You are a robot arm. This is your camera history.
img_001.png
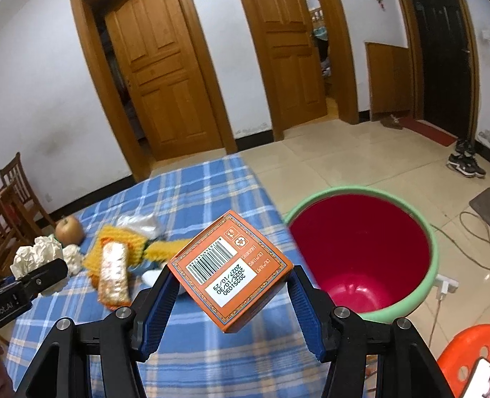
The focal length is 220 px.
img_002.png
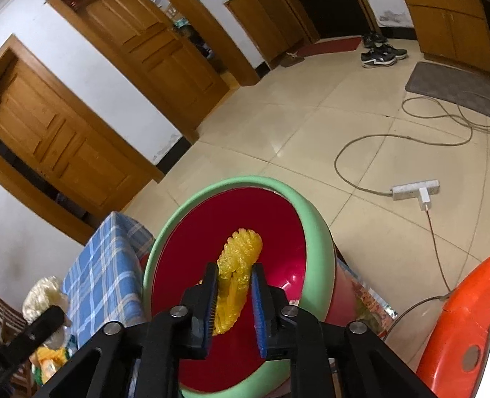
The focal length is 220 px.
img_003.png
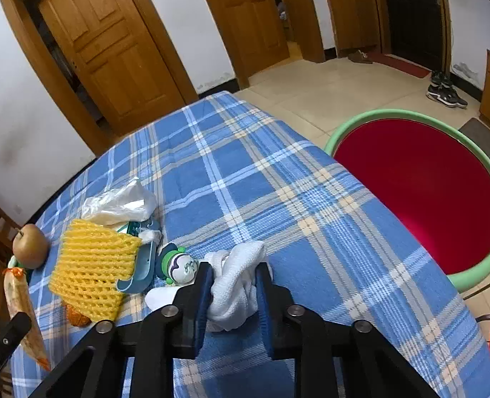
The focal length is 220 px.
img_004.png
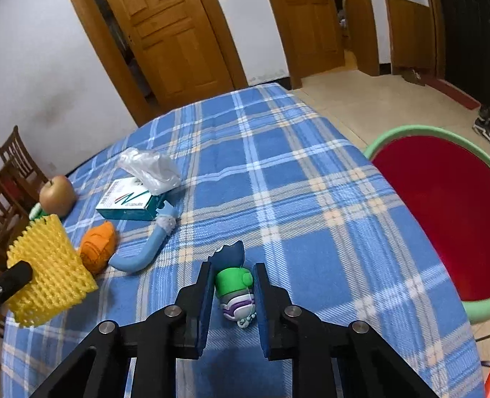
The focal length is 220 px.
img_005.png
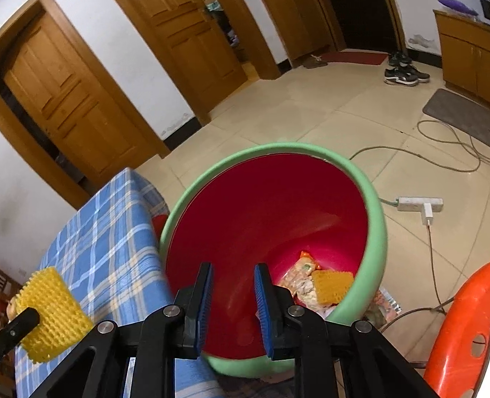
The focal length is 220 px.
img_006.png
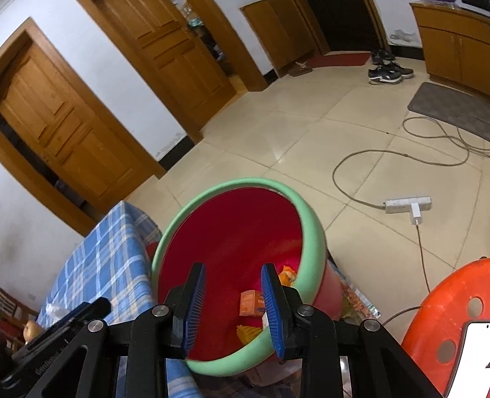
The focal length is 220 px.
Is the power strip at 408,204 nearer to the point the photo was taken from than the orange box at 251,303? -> No
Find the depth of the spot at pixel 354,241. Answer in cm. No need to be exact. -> 70 cm
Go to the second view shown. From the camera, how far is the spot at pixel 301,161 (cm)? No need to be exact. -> 102 cm
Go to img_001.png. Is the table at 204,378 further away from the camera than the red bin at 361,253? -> No
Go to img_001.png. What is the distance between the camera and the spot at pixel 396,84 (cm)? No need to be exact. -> 180 cm
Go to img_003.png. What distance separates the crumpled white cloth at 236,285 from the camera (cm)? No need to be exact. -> 10 cm
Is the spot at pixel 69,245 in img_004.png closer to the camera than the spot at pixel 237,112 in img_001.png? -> Yes
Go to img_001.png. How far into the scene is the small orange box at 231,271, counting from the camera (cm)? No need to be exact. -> 9 cm
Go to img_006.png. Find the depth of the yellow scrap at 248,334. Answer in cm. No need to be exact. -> 34 cm
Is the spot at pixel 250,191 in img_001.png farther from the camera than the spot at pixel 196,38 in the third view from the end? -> No
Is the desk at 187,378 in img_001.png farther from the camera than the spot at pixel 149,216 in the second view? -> No
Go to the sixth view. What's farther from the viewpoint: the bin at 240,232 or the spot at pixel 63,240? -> The spot at pixel 63,240
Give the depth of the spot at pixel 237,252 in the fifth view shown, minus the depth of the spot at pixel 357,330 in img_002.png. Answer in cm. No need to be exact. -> 28 cm
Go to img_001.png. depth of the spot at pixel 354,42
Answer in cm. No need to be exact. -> 155 cm
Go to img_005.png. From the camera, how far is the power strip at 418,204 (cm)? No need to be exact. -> 59 cm
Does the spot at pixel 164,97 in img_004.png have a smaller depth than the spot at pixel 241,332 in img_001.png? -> No
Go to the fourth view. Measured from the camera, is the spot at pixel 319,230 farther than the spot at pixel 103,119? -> No
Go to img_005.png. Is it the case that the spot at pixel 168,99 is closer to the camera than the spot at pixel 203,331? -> No
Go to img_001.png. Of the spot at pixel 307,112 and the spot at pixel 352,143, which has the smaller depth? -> The spot at pixel 352,143
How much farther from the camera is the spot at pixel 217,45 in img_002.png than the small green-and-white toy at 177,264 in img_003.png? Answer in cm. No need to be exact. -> 166 cm
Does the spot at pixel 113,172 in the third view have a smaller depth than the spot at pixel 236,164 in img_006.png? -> Yes
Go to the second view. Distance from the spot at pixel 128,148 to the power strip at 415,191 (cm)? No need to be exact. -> 185 cm
